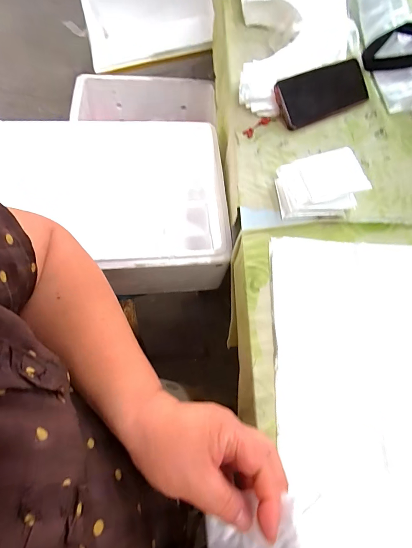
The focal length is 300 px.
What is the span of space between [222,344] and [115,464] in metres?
0.759

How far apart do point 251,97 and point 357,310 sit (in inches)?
14.20

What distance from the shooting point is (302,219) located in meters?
0.416

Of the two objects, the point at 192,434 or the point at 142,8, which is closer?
the point at 192,434

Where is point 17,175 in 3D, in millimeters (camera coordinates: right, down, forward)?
(-369, -193, 596)

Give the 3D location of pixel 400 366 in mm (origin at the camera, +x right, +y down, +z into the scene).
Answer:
(231, 111, 363)

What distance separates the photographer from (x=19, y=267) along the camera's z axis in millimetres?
238

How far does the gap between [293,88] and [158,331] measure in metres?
0.796

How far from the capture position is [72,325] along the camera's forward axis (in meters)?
0.274

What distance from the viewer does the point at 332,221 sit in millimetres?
413

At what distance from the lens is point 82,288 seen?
29.6 cm

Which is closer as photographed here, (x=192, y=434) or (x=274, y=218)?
(x=192, y=434)

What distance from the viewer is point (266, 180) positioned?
0.448 m

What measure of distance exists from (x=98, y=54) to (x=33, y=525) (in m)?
1.901

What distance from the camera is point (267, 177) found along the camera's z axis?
45.1 centimetres

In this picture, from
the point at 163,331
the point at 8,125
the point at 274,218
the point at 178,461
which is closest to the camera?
the point at 178,461

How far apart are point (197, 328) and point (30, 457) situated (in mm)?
862

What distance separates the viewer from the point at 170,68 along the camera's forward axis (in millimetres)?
1212

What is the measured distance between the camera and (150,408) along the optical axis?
24.9cm

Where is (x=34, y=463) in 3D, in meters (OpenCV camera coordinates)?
(-0.093, 0.102, 0.164)

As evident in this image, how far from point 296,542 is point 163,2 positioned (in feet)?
5.885

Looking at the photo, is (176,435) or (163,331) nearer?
(176,435)

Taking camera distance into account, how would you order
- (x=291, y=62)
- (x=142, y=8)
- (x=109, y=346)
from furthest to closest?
(x=142, y=8) > (x=291, y=62) > (x=109, y=346)
